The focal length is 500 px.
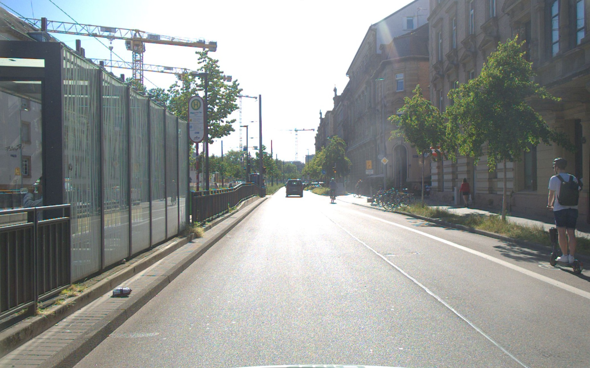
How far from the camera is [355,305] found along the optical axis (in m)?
6.16

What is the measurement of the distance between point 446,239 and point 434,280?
627cm

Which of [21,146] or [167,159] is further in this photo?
[21,146]

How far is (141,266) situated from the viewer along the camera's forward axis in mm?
7617

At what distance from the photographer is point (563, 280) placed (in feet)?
26.7

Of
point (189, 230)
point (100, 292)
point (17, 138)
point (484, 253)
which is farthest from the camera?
point (17, 138)

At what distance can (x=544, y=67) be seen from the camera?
17812 mm

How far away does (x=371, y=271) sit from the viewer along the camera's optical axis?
8.61 m

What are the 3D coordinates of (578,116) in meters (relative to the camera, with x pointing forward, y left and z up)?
(16.85, -9.46, 2.10)

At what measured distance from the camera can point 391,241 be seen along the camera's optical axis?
13194mm

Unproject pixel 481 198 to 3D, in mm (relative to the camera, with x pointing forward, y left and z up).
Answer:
(26577, -9740, -910)

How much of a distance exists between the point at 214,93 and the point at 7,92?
10.5m

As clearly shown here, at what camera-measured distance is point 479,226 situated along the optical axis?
16750 mm

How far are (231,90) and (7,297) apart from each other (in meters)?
14.7

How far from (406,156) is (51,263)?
4943 centimetres

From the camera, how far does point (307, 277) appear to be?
8101mm

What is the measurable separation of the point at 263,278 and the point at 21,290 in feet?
13.3

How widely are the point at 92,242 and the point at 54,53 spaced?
90.1 inches

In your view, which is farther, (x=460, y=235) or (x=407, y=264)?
(x=460, y=235)

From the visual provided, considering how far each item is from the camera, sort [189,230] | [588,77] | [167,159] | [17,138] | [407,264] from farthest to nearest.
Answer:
[17,138]
[588,77]
[189,230]
[167,159]
[407,264]

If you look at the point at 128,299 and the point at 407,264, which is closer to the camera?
the point at 128,299

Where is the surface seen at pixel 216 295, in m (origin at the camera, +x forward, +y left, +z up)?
(6.72, 1.13, -1.48)

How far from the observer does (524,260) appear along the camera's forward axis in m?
10.2
